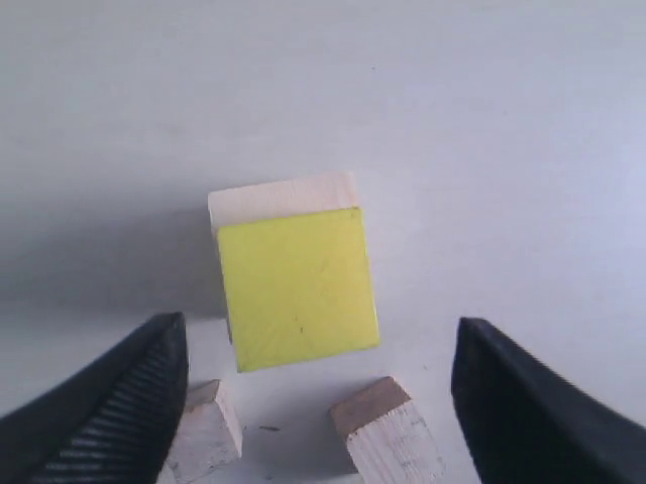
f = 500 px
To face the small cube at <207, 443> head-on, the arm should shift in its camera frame down.
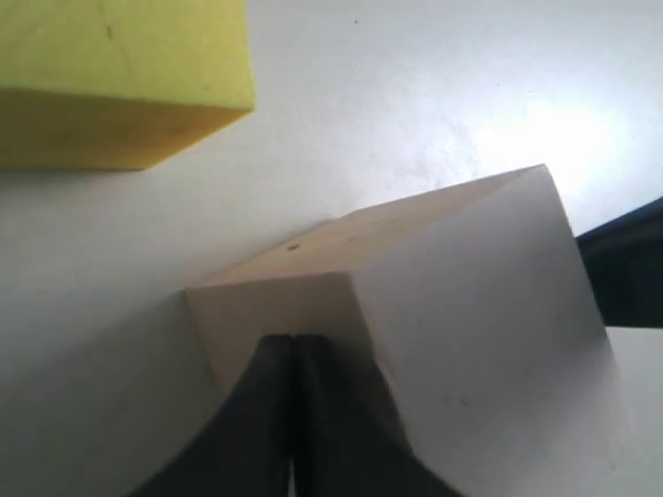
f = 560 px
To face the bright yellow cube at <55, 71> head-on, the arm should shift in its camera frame up.
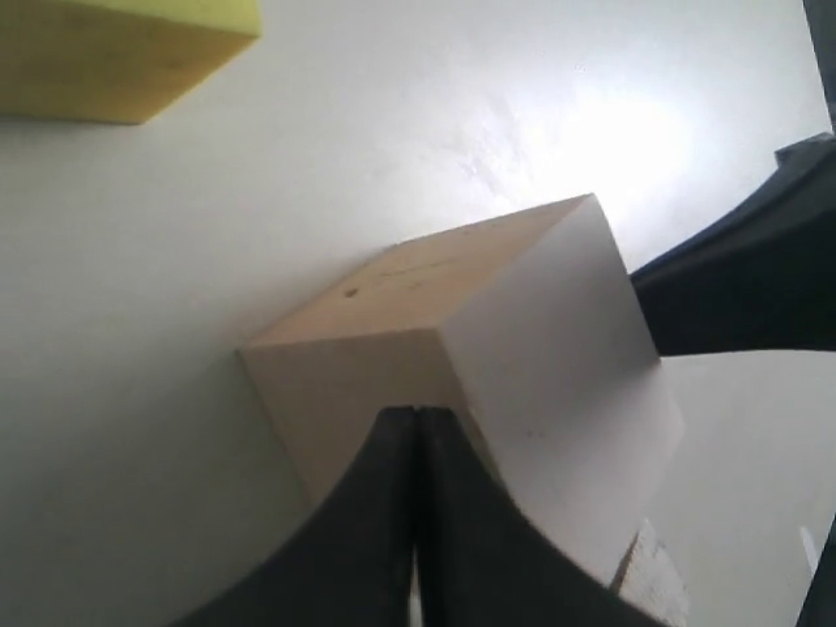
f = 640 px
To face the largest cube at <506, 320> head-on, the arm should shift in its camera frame up.
